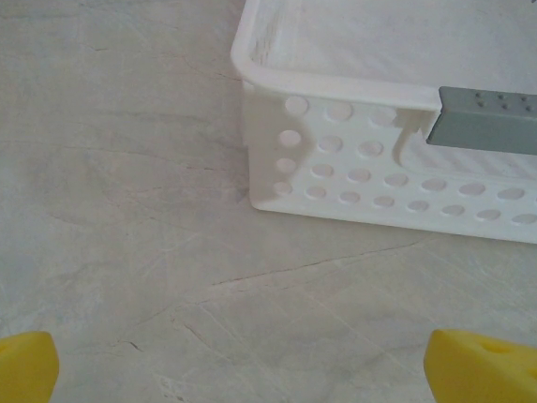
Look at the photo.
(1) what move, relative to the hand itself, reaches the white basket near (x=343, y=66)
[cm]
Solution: 7.4 cm right, then 5.2 cm up, then 20.7 cm forward
